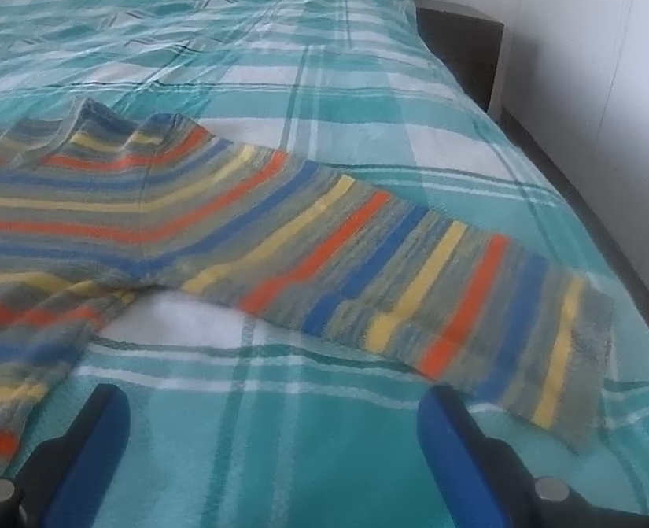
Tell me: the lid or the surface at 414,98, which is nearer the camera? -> not in this picture
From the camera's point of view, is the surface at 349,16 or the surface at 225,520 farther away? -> the surface at 349,16
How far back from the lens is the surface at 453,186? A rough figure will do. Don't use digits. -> thirty-one centimetres
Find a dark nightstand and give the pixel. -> 461,39
